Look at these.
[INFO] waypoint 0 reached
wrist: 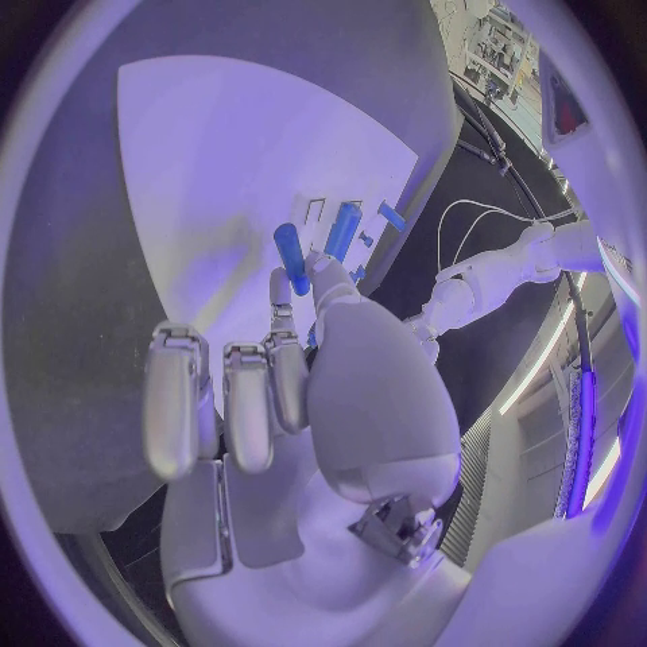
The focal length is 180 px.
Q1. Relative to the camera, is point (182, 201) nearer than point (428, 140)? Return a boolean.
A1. True

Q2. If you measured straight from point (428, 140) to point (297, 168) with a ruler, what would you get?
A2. About 32.3 cm

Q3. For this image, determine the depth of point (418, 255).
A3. About 70.3 cm

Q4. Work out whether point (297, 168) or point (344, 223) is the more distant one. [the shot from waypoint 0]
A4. Point (344, 223)

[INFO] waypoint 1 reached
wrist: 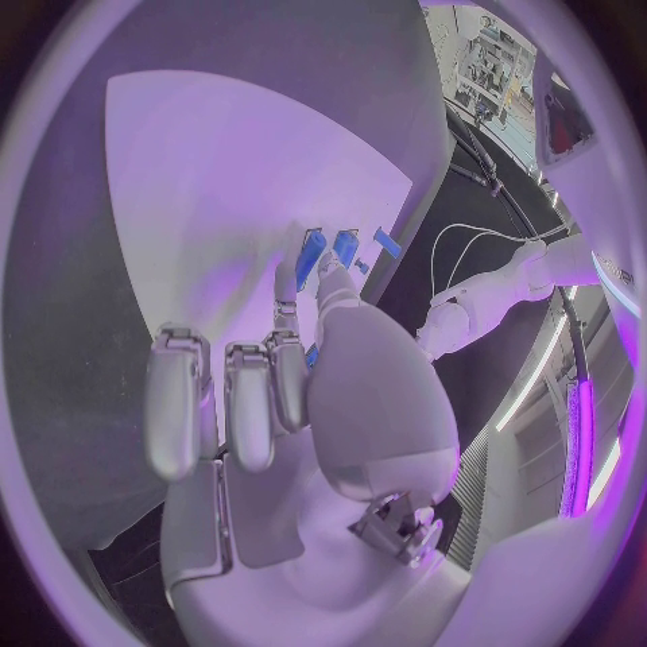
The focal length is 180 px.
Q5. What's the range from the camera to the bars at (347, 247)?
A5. About 15.9 cm

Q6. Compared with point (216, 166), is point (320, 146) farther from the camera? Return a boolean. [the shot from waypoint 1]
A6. True

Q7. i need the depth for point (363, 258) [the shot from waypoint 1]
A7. About 28.3 cm

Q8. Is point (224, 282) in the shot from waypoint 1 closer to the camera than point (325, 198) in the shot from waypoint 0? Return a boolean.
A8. True

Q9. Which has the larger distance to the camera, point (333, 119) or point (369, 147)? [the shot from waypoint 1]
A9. Point (369, 147)

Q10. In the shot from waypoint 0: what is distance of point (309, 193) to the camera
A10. About 13.8 cm

